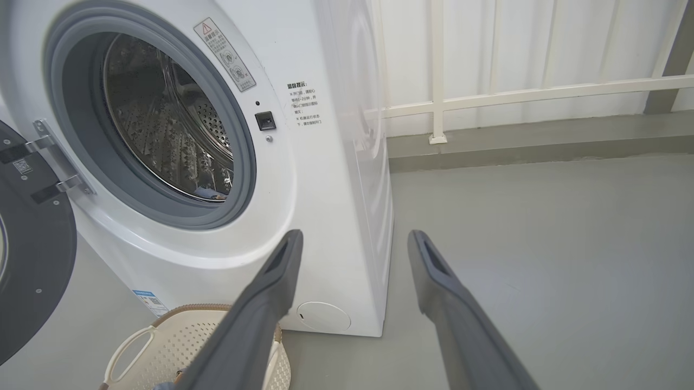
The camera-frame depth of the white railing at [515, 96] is 97.2cm.
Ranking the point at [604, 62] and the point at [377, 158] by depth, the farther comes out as the point at [604, 62].
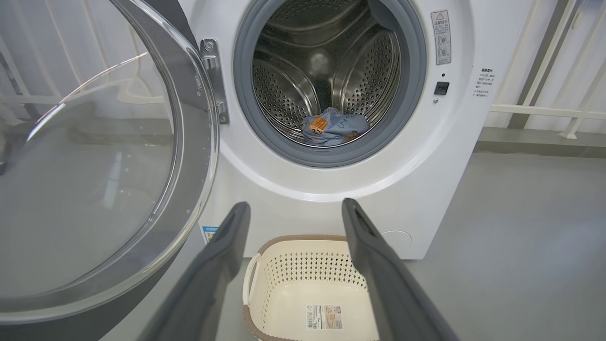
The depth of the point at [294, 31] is 64.3cm.
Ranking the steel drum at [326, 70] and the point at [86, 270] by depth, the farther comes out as the steel drum at [326, 70].
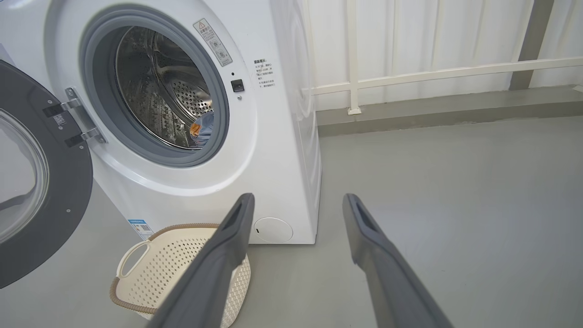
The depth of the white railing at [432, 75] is 107.8cm.
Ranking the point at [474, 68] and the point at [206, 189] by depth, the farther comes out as the point at [474, 68].
